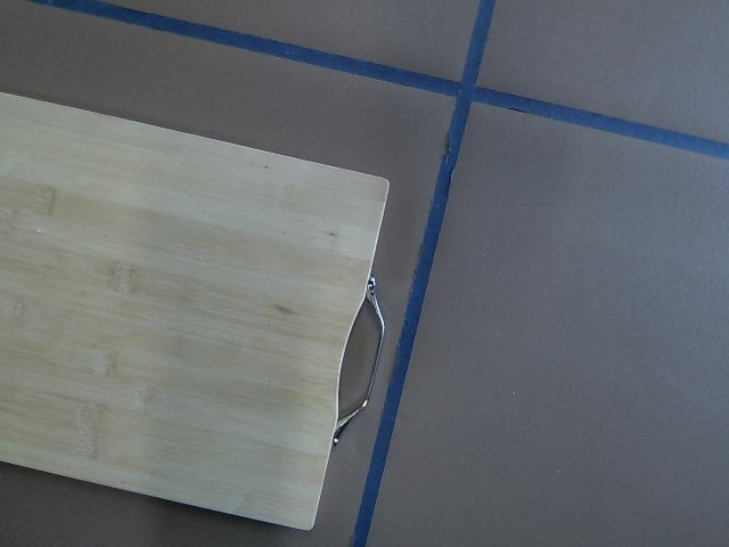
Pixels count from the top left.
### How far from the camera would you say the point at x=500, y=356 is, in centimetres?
36.5

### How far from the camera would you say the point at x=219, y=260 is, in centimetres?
35.3

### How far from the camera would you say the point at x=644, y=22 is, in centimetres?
36.0

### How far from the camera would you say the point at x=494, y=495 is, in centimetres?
36.6

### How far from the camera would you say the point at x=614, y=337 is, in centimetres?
36.4

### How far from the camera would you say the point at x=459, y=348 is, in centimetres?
36.5

